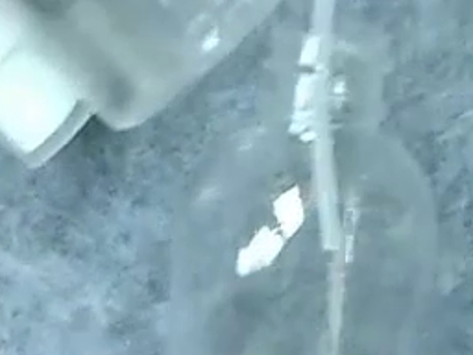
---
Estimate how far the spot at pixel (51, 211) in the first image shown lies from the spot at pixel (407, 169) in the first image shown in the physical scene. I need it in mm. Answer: 65 mm
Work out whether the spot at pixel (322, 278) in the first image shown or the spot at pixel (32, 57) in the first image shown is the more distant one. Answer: The spot at pixel (322, 278) in the first image shown
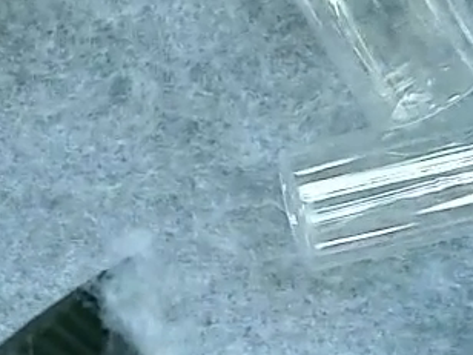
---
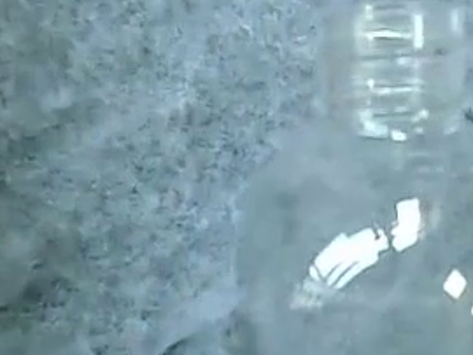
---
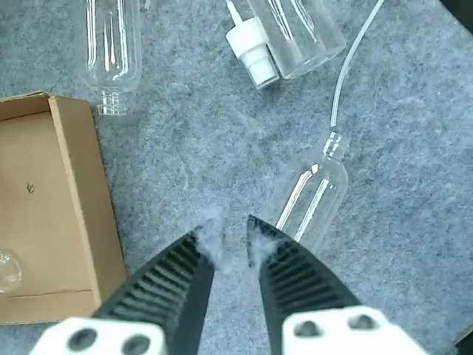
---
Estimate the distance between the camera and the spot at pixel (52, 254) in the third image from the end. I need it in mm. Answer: 245 mm
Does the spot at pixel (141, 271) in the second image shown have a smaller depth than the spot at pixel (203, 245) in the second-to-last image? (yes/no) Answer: No
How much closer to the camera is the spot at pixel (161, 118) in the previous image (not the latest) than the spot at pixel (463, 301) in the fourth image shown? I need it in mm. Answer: 78 mm
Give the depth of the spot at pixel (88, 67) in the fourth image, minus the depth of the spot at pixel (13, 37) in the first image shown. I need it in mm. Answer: 118 mm
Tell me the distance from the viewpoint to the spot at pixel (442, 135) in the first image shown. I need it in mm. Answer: 150 mm
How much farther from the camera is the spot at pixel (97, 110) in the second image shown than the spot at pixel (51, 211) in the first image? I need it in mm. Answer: 79 mm
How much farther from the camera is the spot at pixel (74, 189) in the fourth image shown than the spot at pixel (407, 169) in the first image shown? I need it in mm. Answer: 65 mm
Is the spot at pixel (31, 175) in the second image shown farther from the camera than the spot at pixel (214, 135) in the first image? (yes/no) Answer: Yes
